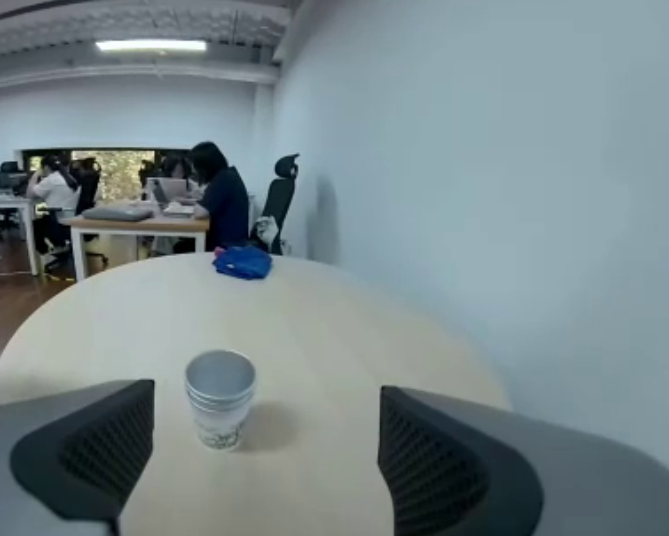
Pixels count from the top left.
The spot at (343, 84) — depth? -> 1409 mm
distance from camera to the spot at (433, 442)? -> 63 mm
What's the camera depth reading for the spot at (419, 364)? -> 518 mm
